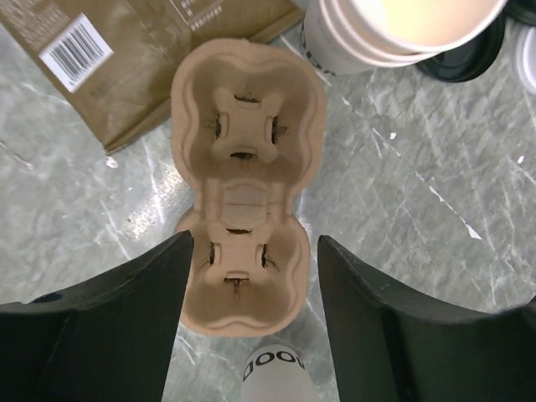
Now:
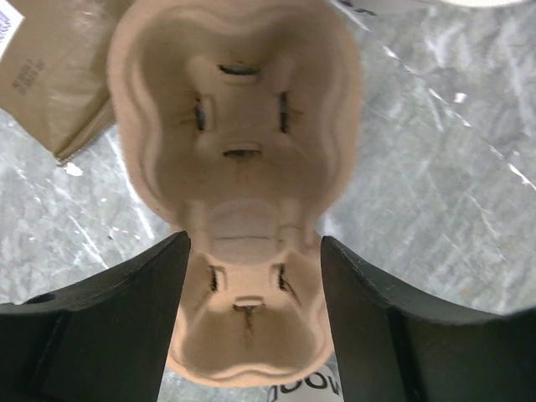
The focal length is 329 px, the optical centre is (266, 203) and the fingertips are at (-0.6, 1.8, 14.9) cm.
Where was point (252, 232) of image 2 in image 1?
[250, 201]
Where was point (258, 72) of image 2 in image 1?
[259, 101]
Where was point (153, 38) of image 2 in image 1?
[203, 69]
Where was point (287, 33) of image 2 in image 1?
[282, 77]
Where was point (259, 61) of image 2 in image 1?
[261, 94]
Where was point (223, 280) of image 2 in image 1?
[219, 254]
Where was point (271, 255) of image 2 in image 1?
[262, 222]
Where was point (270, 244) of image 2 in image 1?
[262, 211]
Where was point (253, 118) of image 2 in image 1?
[253, 131]
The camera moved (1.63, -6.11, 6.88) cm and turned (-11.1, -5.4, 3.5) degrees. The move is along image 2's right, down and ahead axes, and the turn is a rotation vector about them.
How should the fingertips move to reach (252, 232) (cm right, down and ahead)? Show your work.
Match in image 1: (250, 201)
Lens distortion: small
Corrected for the turn = (250, 201) rotated by (11.1, 5.4, -3.5) degrees = (279, 136)
Shift in y = 136 − 232 = -96 px
Pixels from centre = 136 − 203 = -67 px
Depth = (focal length × move down − pixels from centre × move ahead) ÷ shift = (329 × (-6.11) − (-67) × 6.88) ÷ (-96) = (-2010.19 − (-460.96)) ÷ (-96) = -1549.23 ÷ (-96) = 16.1 cm
Right of the camera = (x − centre x) × depth ÷ focal length = (252 − 266) × 16.1 ÷ 329 = -0.7 cm
Down from the camera = (y − centre y) × depth ÷ focal length = (232 − 203) × 16.1 ÷ 329 = 1.4 cm
Offset = (right, down, depth) − fingertips = (-0.7, 1.4, 16.1) − (-0.6, 1.8, 14.9) = (-0.1, -0.4, 1.2) cm
Between the fingers? maybe
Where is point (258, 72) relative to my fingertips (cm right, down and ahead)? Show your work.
Match in image 1: (259, 101)
Lens distortion: small
Corrected for the turn = (259, 101) rotated by (11.1, 5.4, -3.5) degrees = (282, 25)
Shift in y = 25 − 72 = -47 px
Pixels from centre = 25 − 203 = -178 px
Depth = (focal length × move down − pixels from centre × move ahead) ÷ shift = (329 × (-6.11) − (-178) × 6.88) ÷ (-47) = (-2010.19 − (-1224.64)) ÷ (-47) = -785.55 ÷ (-47) = 16.7 cm
Right of the camera = (x − centre x) × depth ÷ focal length = (258 − 266) × 16.7 ÷ 329 = -0.4 cm
Down from the camera = (y − centre y) × depth ÷ focal length = (72 − 203) × 16.7 ÷ 329 = -6.6 cm
Offset = (right, down, depth) − fingertips = (-0.4, -6.6, 16.7) − (-0.6, 1.8, 14.9) = (0.2, -8.4, 1.8) cm
Between the fingers? no
